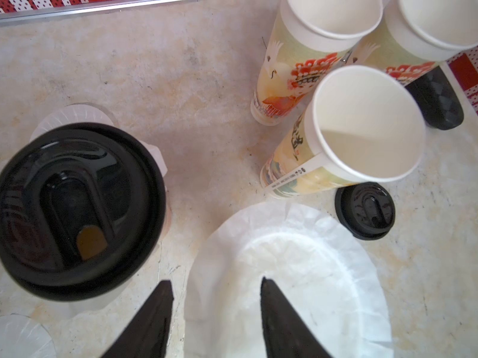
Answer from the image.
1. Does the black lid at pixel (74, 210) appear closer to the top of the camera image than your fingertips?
yes
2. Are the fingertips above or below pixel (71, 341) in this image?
above
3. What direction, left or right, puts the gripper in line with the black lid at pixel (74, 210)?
left
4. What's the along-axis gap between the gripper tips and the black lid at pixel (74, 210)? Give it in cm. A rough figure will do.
2 centimeters
